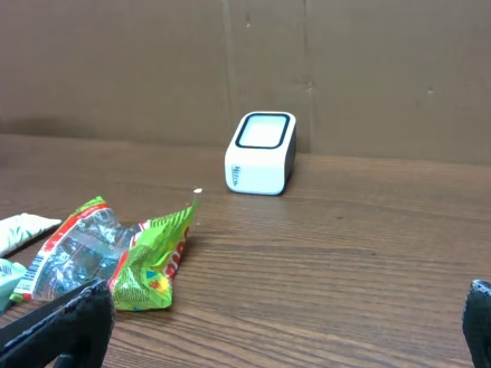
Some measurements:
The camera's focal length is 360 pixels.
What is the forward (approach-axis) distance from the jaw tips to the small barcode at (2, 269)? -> Approx. 0.202 metres.
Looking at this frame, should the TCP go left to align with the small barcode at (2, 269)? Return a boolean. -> True
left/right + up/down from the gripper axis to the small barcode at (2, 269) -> Left 0.277 metres / down 0.164 metres.
